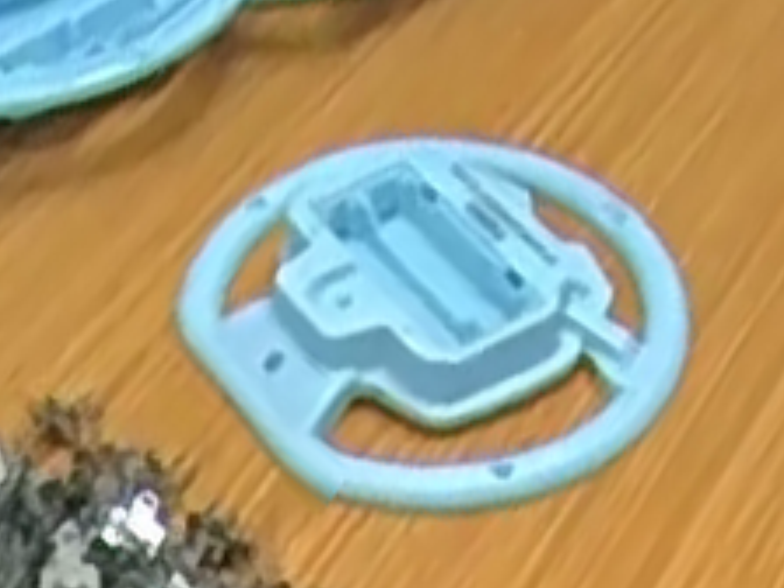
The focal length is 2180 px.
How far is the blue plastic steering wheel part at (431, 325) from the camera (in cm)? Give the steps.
Endpoints: (174, 319), (691, 319)
Actual span ~ 10.5 cm
Apparent span = 691 - 174 = 517 px
Distance from the camera = focal length * actual span / apparent span = 2180 * 10.5 / 517 = 44.3 cm
